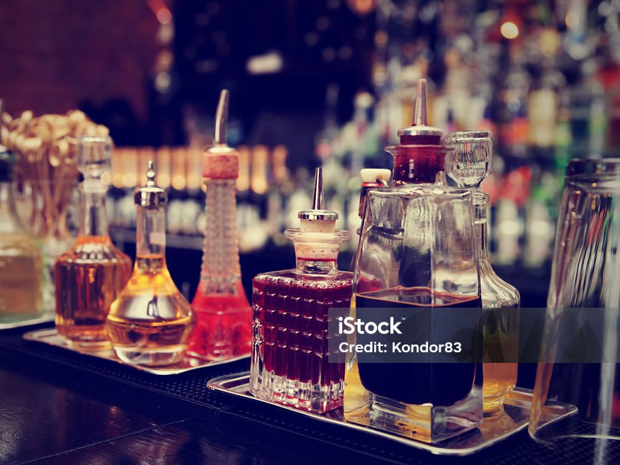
**Question:** What is the length of the blurred bottle on shelf @ (89, 257) at its widest or tallest, whichever is longer?
**Answer:** 18.8 centimetres

**Question:** Width across the blurred bottle on shelf @ (89, 257), please.
**Answer:** 6.3 centimetres

**Question:** Find the depth of the red liquid bottle @ (221, 258).
**Answer:** 93.3 centimetres

**Question:** Need the dark red liquid bottle @ (302, 318)'s length.
**Answer:** 17.1 centimetres

**Question:** Tell me the width of the glass bottle @ (421, 290) in the real world.
**Answer:** 8.2 centimetres

**Question:** Check whether the width of the dark red liquid bottle @ (302, 318) is under 10 centimetres.
**Answer:** Yep

**Question:** How much does the glass bottle @ (421, 290) measure along its longest side?
**Answer:** 24.0 centimetres

